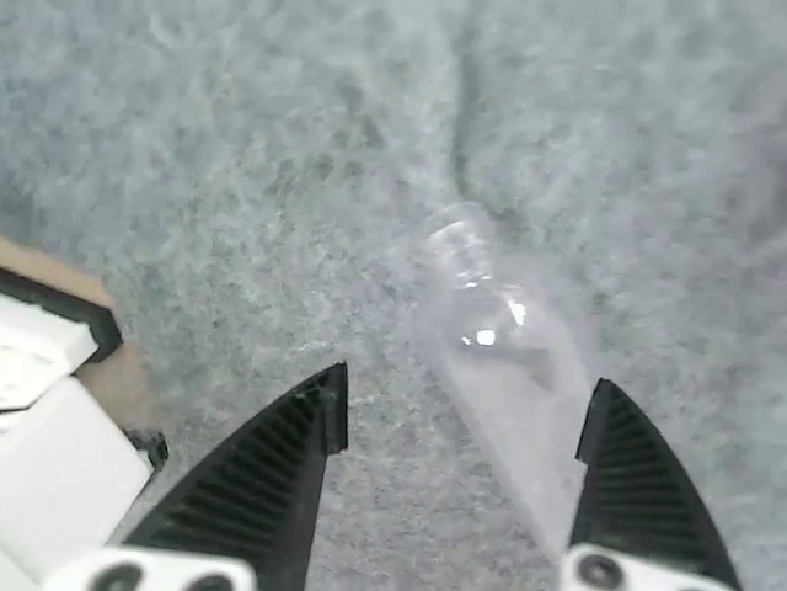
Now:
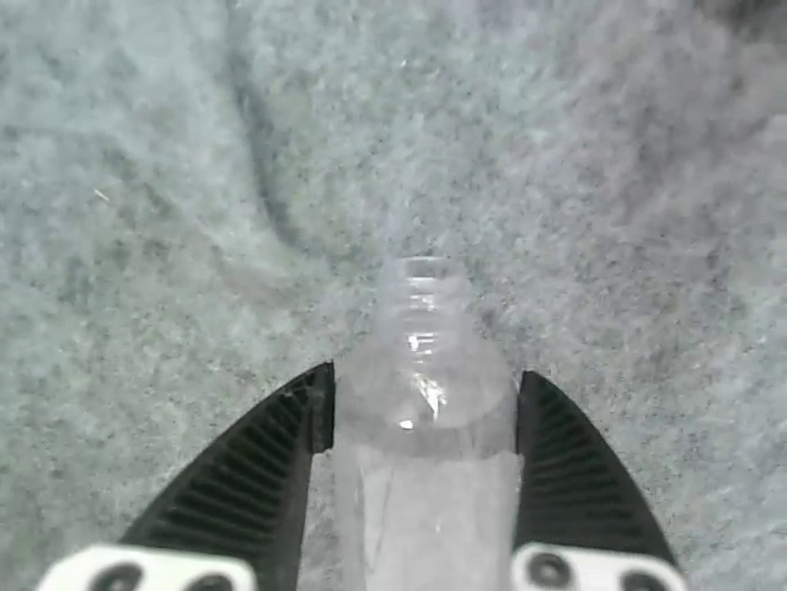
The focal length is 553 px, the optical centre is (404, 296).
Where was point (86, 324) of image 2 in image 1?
[280, 215]
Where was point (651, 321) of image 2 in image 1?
[738, 338]
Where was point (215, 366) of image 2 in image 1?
[366, 275]
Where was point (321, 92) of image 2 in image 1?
[527, 76]
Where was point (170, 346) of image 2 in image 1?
[337, 249]
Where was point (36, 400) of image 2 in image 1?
[220, 263]
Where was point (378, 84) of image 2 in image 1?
[576, 80]
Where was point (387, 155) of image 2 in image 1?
[564, 140]
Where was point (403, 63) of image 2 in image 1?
[604, 67]
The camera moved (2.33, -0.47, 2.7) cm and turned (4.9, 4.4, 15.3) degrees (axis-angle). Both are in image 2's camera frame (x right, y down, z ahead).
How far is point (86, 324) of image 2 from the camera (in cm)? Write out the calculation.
Same point in image 1: (280, 215)
Lens distortion: small
Corrected for the turn = (280, 215) rotated by (-4.9, -4.4, -15.3) degrees = (225, 303)
Parallax in x = 225 − 86 = 139 px
Pixels from centre = 225 − 404 = -179 px
Depth = (focal length × move right − pixels from centre × move ahead) / parallax = (553 × 2.33 − (-179) × 2.7) / 139 = (1288.49 − (-483.3)) / 139 = 1771.79 / 139 = 12.7 cm
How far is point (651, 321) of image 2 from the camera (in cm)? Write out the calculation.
Same point in image 1: (738, 338)
Lens distortion: small
Corrected for the turn = (738, 338) rotated by (-4.9, -4.4, -15.3) degrees = (689, 302)
Parallax in x = 689 − 651 = 38 px
Pixels from centre = 689 − 404 = 285 px
Depth = (focal length × move right − pixels from centre × move ahead) / parallax = (553 × 2.33 − 285 × 2.7) / 38 = (1288.49 − 769.5) / 38 = 518.99 / 38 = 13.7 cm
